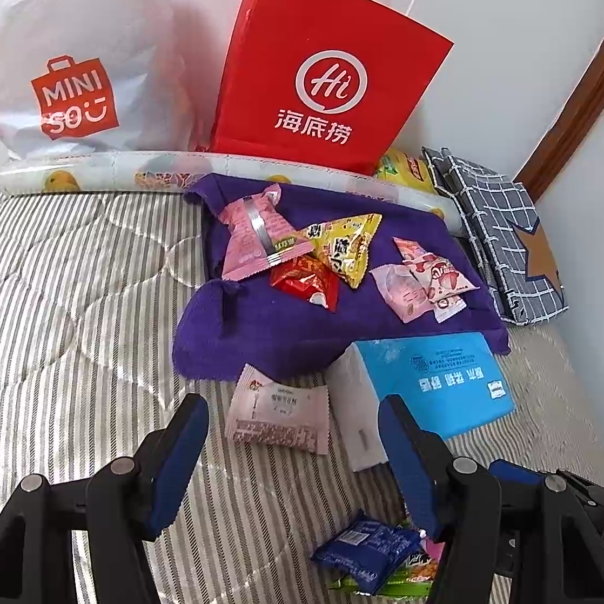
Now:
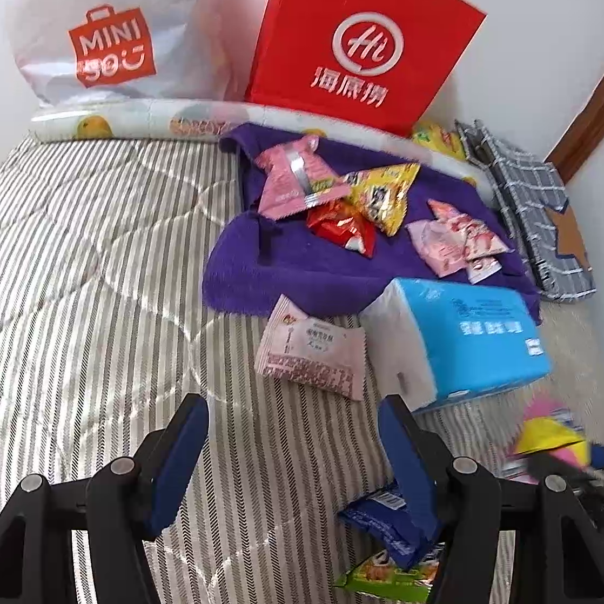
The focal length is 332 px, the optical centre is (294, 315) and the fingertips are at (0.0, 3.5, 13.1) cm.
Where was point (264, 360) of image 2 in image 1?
[234, 426]
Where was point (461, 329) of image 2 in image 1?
[420, 386]
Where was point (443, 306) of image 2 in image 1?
[402, 365]
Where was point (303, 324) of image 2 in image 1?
[268, 390]
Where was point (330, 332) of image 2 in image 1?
[294, 395]
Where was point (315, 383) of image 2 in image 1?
[282, 443]
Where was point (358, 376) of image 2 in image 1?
[323, 433]
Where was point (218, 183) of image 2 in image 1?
[184, 240]
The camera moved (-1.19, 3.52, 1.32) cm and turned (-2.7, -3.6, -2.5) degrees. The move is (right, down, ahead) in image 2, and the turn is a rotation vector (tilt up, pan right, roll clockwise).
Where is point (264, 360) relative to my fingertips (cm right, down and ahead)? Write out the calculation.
Same point in image 1: (234, 426)
Lens distortion: too large to triangulate
Depth ≈ 20.7 cm
Right of the camera = (x - centre x) · depth / focal length = (264 - 294) · 20.7 / 332 = -1.9 cm
Down from the camera = (y - centre y) · depth / focal length = (360 - 315) · 20.7 / 332 = 2.8 cm
From the fingertips = (right, down, depth) - fingertips = (-1.9, 2.8, 20.7) - (0.0, 3.5, 13.1) = (-1.9, -0.7, 7.6) cm
Is that point where the fingertips would close? no
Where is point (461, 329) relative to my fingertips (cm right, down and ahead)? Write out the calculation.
Same point in image 1: (420, 386)
Lens distortion: too large to triangulate
Depth ≈ 20.5 cm
Right of the camera ≈ 11.3 cm
Down from the camera ≈ 0.9 cm
From the fingertips = (right, down, depth) - fingertips = (11.3, 0.9, 20.5) - (0.0, 3.5, 13.1) = (11.3, -2.6, 7.4) cm
Is that point where the fingertips would close? no
